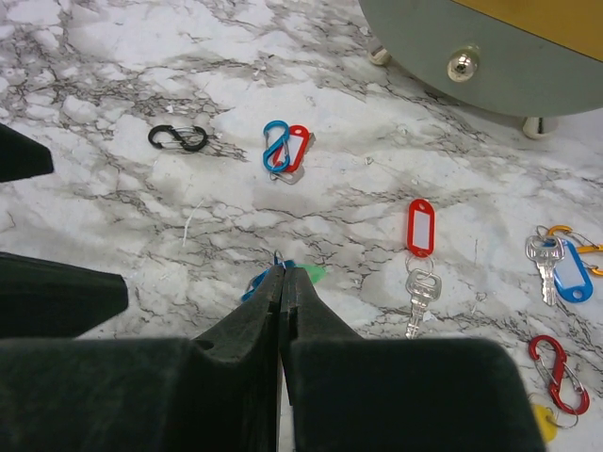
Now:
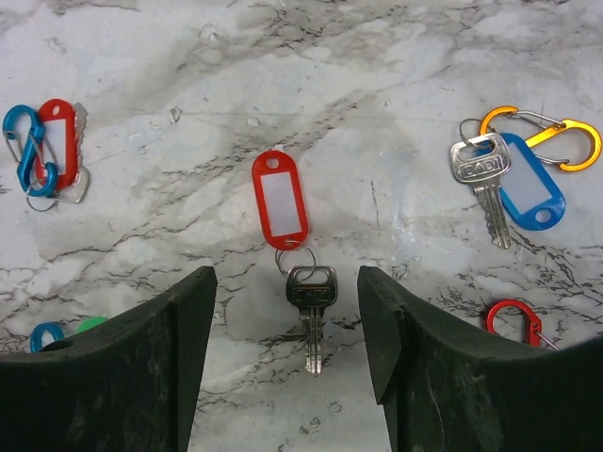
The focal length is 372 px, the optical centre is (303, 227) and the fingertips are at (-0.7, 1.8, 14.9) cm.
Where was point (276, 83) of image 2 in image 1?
[434, 167]
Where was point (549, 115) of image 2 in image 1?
[589, 241]
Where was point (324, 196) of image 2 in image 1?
[445, 237]
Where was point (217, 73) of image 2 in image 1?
[400, 149]
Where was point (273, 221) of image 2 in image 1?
[414, 237]
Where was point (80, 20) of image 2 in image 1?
[329, 94]
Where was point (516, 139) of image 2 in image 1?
[570, 245]
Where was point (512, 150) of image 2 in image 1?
[566, 250]
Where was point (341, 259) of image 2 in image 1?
[446, 276]
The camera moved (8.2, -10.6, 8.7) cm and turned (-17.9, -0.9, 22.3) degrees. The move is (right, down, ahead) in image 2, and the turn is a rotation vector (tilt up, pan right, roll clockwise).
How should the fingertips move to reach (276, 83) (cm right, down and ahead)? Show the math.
Same point in image 1: (434, 167)
Lens distortion: small
Corrected for the turn = (434, 167) rotated by (17.9, 0.9, -22.3) degrees = (397, -17)
Parallax in x = 397 - 276 = 121 px
Pixels from centre = 397 - 303 = 94 px
Depth = (focal length · move right - pixels from centre · move ahead) / parallax = (372 · 8.2 - 94 · 8.7) / 121 = (3050.4 - 817.8) / 121 = 2232.6 / 121 = 18.5 cm
Right of the camera = (x - centre x) · depth / focal length = (276 - 303) · 18.5 / 372 = -1.3 cm
Down from the camera = (y - centre y) · depth / focal length = (83 - 227) · 18.5 / 372 = -7.2 cm
From the fingertips = (right, down, depth) - fingertips = (-1.3, -7.2, 18.5) - (-0.7, 1.8, 14.9) = (-0.6, -9.0, 3.6) cm
Between the fingers? no
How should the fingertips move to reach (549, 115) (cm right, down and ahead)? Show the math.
Same point in image 1: (589, 241)
Lens distortion: small
Corrected for the turn = (589, 241) rotated by (17.9, 0.9, -22.3) degrees = (583, -1)
Parallax in y = -1 - 115 = -116 px
Pixels from centre = -1 - 227 = -228 px
Depth = (focal length · move down - pixels from centre · move ahead) / parallax = (372 · (-10.6) - (-228) · 8.7) / (-116) = (-3943.2 - (-1983.6)) / (-116) = -1959.6 / (-116) = 16.9 cm
Right of the camera ≈ 11.4 cm
Down from the camera ≈ -5.2 cm
From the fingertips = (right, down, depth) - fingertips = (11.4, -5.2, 16.9) - (-0.7, 1.8, 14.9) = (12.1, -7.0, 2.0) cm
Between the fingers? no
